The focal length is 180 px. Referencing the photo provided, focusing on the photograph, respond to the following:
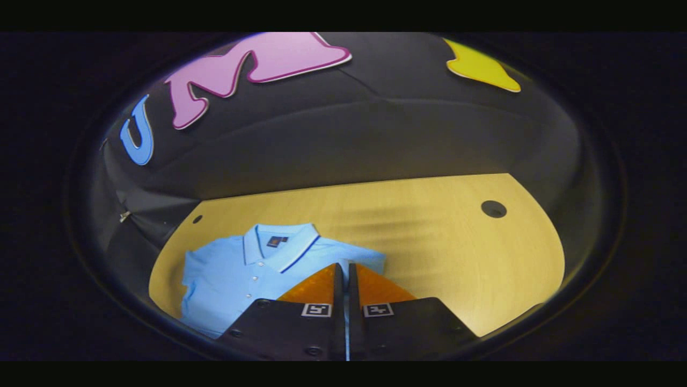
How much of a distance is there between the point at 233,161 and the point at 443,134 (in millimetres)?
494

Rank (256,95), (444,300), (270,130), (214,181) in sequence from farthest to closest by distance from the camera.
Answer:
(214,181), (270,130), (256,95), (444,300)

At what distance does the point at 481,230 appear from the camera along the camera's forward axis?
9.31 inches

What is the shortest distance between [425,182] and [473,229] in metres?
0.178

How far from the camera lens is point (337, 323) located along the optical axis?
0.171 ft

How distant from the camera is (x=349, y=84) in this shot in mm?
216

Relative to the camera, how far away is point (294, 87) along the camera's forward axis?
0.217 meters

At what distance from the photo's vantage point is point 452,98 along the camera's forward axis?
21.0 cm

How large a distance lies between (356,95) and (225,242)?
47.1 centimetres

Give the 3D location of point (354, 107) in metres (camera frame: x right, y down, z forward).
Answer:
(0.017, -0.174, 0.254)

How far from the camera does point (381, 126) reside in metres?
0.284

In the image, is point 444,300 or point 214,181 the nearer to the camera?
point 444,300

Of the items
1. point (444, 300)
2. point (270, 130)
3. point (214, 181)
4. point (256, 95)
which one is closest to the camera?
point (444, 300)

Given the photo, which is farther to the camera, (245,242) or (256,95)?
(245,242)

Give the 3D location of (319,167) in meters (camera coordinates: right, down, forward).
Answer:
(-0.058, -0.081, 0.391)

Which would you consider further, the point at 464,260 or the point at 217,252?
the point at 217,252

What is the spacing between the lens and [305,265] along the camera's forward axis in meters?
0.264

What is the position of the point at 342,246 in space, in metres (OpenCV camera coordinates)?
(-0.003, 0.093, 0.278)

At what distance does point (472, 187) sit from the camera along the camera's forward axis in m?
0.325

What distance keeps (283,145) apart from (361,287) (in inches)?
13.16

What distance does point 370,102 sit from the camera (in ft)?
0.801

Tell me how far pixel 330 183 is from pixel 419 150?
0.239 meters

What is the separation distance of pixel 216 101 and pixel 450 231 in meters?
0.526
